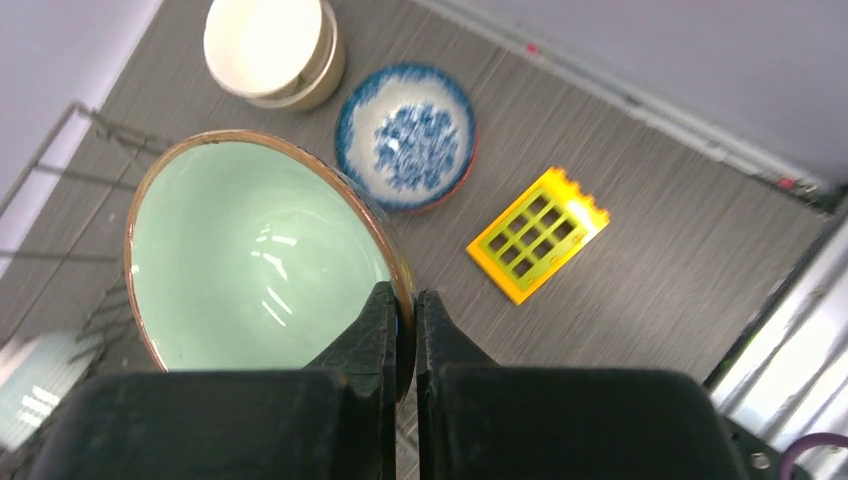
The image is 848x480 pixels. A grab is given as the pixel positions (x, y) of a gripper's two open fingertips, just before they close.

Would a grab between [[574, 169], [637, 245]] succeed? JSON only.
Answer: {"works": false, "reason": "slips"}

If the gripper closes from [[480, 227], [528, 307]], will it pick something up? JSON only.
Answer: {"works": true}

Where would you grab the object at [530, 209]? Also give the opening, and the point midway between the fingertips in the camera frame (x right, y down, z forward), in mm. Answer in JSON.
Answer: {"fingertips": [[501, 203], [573, 274]], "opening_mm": 85, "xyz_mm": [101, -6, 372]}

